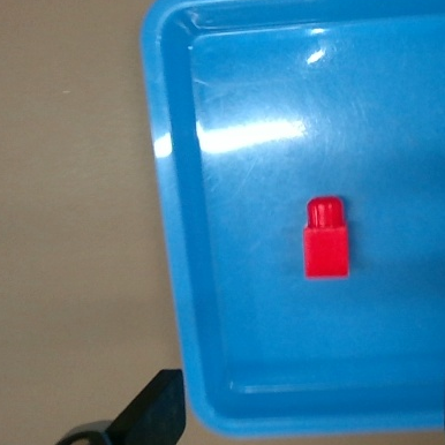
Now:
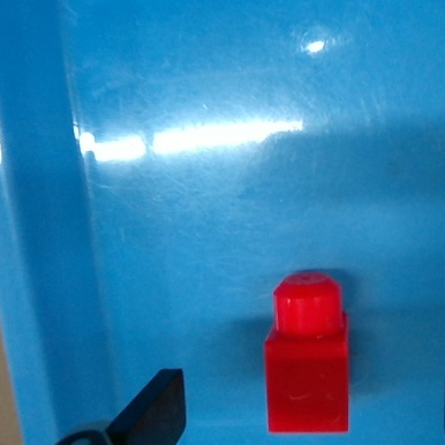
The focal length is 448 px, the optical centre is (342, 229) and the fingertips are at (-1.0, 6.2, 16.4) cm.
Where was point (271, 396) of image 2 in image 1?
[307, 257]
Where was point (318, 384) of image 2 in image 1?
[331, 250]
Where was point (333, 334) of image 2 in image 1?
[339, 224]
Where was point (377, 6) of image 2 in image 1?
[359, 51]
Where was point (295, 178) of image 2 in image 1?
[317, 144]
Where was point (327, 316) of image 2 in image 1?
[336, 215]
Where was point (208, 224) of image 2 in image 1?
[268, 171]
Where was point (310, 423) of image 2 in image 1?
[328, 271]
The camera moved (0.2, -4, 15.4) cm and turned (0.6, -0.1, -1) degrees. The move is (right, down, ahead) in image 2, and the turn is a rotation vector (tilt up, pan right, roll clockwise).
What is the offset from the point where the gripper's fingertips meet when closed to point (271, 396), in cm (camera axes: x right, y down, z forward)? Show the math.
Match in image 1: (307, 257)
Lens distortion: small
With the camera's turn undone = (307, 257) rotated by (-0.6, 0.1, 1) degrees = (307, 261)
Parallax in y = 261 − 396 = -135 px
Pixels from centre = 261 − 229 = 32 px
Depth = (focal length × move down − pixels from centre × move ahead) / parallax = (448 × (-4) − 32 × 15.4) / (-135) = (-1792 − 492.8) / (-135) = -2284.8 / (-135) = 16.9 cm
Right of the camera = (x − centre x) × depth / focal length = (271 − 342) × 16.9 / 448 = -2.7 cm
Down from the camera = (y − centre y) × depth / focal length = (396 − 229) × 16.9 / 448 = 6.3 cm
From the fingertips = (right, down, depth) − fingertips = (-2.7, 6.3, 16.9) − (-1.0, 6.2, 16.4) = (-1.7, 0.1, 0.5) cm
Between the fingers? yes
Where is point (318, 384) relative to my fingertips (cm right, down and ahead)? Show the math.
Match in image 1: (331, 250)
Lens distortion: small
With the camera's turn undone = (331, 250) rotated by (-0.6, 0.1, 1) degrees = (331, 255)
Parallax in y = 255 − 384 = -129 px
Pixels from centre = 255 − 229 = 26 px
Depth = (focal length × move down − pixels from centre × move ahead) / parallax = (448 × (-4) − 26 × 15.4) / (-129) = (-1792 − 400.4) / (-129) = -2192.4 / (-129) = 17.0 cm
Right of the camera = (x − centre x) × depth / focal length = (318 − 342) × 17.0 / 448 = -0.9 cm
Down from the camera = (y − centre y) × depth / focal length = (384 − 229) × 17.0 / 448 = 5.9 cm
From the fingertips = (right, down, depth) − fingertips = (-0.9, 5.9, 17.0) − (-1.0, 6.2, 16.4) = (0.1, -0.3, 0.6) cm
Between the fingers? maybe
